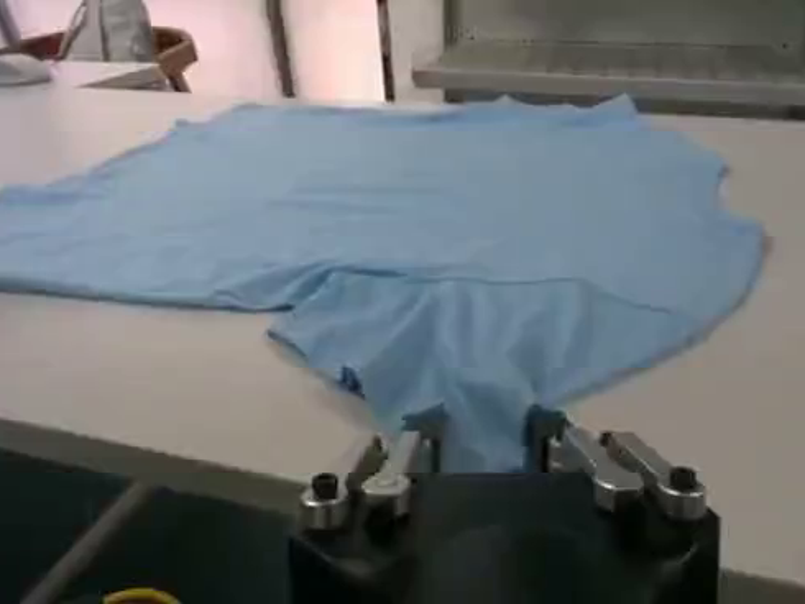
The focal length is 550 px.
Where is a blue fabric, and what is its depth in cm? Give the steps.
Position in the image: (493, 250)
Edge pixels: (61, 294), (753, 279)
Apparent span = sqrt((753 - 61)**2 + (294 - 279)**2) = 692 px
Actual span ~ 40.3 cm
Depth = focal length * actual span / apparent span = 550 * 40.3 / 692 = 32.0 cm
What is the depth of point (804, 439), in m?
0.22
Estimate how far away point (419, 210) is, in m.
0.39
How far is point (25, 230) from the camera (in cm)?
37.7
